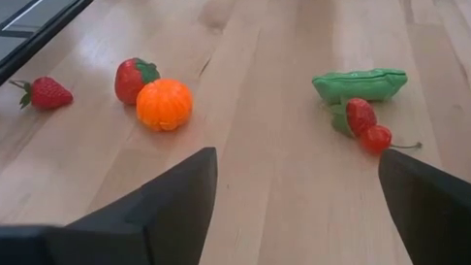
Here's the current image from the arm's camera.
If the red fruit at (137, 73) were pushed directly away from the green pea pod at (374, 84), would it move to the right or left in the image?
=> left
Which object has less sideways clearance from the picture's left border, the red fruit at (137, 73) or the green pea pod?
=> the red fruit
